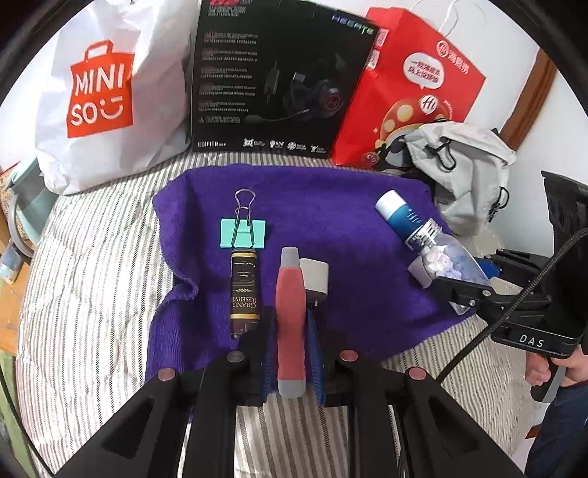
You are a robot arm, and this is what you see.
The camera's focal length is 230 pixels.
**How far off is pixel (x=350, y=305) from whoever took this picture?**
20.2 centimeters

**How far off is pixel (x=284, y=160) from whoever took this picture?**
31.0 centimeters

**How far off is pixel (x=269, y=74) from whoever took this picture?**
20.4 centimeters

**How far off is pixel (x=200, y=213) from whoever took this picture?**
21.0 centimeters

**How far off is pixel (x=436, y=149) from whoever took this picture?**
23.7 centimeters

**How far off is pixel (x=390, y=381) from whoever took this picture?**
6.8 centimeters

